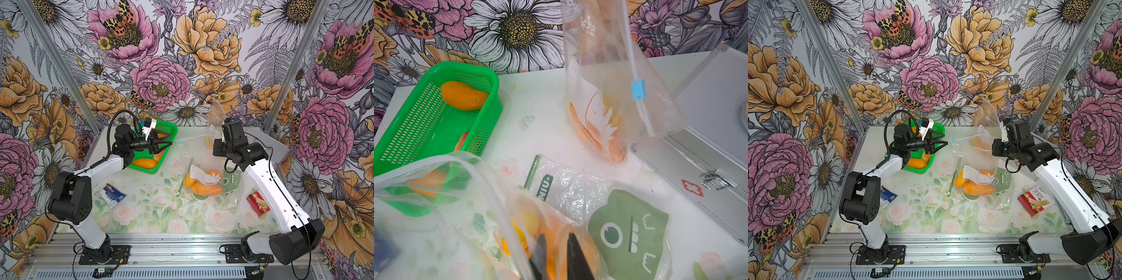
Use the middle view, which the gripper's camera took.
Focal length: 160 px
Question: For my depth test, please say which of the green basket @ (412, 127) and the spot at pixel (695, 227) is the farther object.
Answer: I think the green basket @ (412, 127).

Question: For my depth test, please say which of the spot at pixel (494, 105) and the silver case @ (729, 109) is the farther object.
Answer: I think the spot at pixel (494, 105).

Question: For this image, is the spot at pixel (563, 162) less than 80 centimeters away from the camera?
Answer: Yes.

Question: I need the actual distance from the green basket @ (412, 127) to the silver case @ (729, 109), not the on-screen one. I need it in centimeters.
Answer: Around 69.7 centimeters.

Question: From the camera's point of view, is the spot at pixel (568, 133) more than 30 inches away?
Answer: No.

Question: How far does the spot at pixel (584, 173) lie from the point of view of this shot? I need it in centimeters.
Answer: Its depth is about 38.9 centimeters.

